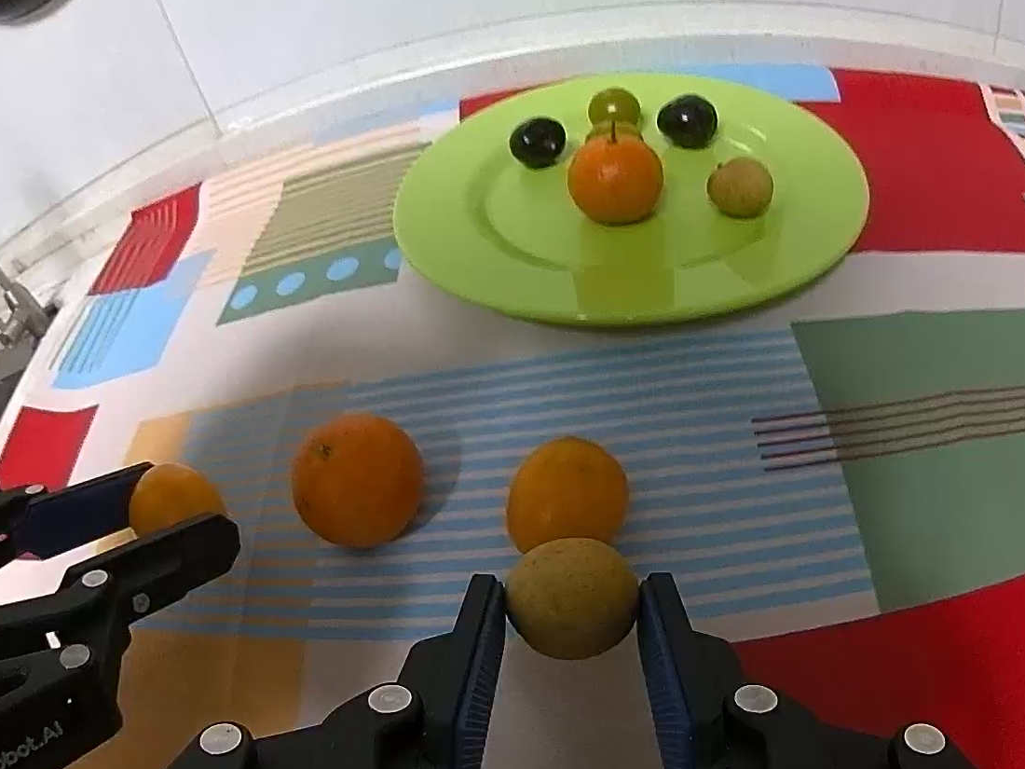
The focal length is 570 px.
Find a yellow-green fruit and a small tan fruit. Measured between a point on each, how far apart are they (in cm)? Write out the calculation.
Yellow-green fruit: pixel (574, 596), depth ≈ 10.8 cm
Small tan fruit: pixel (740, 184), depth ≈ 21.0 cm
Gap across the image ≈ 14.9 cm
Depth gap = 21.0 - 10.8 = 10.2 cm
Distance = √(gap across the image² + depth gap²) = √(14.9² + 10.2²) = 18.1 cm
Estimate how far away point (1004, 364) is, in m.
0.172
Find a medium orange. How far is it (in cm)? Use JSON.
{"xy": [357, 470], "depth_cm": 14.8}
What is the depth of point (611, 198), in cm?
21.7
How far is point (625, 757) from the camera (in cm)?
12.5
